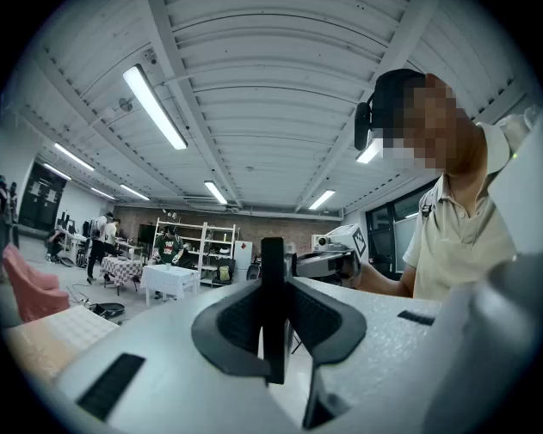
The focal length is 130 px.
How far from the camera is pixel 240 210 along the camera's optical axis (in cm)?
470.0

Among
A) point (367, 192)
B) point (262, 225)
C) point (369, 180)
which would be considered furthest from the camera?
point (262, 225)

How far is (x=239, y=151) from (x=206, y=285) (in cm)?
413.4

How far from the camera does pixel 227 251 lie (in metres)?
4.050

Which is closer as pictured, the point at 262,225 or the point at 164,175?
the point at 164,175

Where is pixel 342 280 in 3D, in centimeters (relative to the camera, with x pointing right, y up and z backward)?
(15.1, -13.6, -23.9)

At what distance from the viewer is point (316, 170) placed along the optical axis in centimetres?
255.8

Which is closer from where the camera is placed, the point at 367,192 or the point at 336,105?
the point at 336,105

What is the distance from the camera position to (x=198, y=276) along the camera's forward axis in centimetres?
239.7

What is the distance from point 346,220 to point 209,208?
17.002 ft

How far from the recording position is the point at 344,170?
2.452 metres

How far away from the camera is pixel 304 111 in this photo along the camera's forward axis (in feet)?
4.420

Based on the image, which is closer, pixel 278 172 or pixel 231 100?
pixel 231 100

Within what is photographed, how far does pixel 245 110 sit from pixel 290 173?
1.604 m

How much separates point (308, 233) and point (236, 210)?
285.0 centimetres

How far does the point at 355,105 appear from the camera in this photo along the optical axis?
3.658 ft

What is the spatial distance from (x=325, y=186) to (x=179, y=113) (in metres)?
3.340

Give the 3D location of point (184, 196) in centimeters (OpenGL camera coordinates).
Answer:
(-299.3, 70.6, -397.9)

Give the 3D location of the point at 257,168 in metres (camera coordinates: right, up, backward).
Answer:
(-0.294, 1.026, -2.654)

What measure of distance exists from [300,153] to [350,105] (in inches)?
43.88

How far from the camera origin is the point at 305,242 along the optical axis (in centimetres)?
478.4

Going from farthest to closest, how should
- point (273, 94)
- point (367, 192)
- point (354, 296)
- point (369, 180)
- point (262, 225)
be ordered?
1. point (262, 225)
2. point (367, 192)
3. point (369, 180)
4. point (273, 94)
5. point (354, 296)

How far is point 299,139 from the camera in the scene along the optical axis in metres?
1.828
